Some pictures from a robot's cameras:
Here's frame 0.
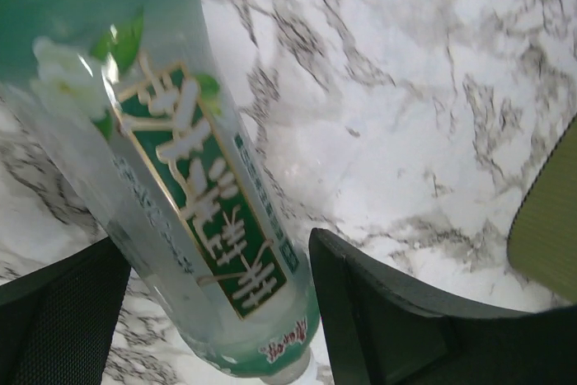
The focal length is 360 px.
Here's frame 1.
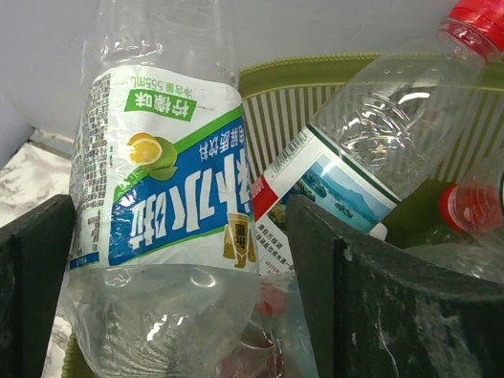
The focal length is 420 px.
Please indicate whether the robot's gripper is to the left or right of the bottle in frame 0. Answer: right
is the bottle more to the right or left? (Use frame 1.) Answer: left
